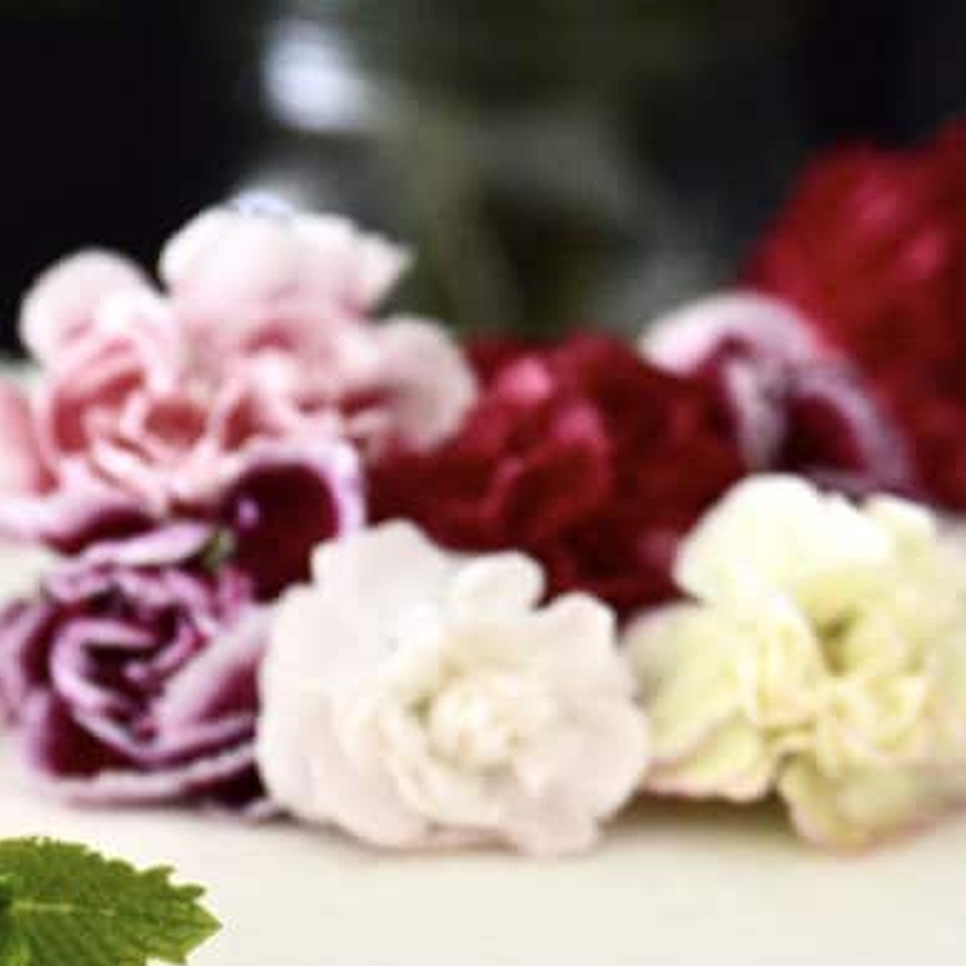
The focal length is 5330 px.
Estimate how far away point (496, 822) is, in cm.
63.3
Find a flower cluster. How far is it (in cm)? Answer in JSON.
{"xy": [379, 539], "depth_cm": 63.1}
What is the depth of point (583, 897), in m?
0.62
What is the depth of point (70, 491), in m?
0.66
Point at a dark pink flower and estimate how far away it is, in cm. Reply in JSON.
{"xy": [200, 374], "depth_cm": 66.3}
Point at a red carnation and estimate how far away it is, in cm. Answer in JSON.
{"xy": [934, 292], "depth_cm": 77.5}
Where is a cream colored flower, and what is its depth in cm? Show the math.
Pixel: (446, 700)
Opposite edges: (270, 651), (648, 755)
Size in pixels = √((648 − 270)² + (755 − 651)²) = 392 px
Physical size ≈ 4.7 cm
Distance from the camera = focal length × physical size / size in pixels = 5330 × 4.7 / 392 = 63.9 cm
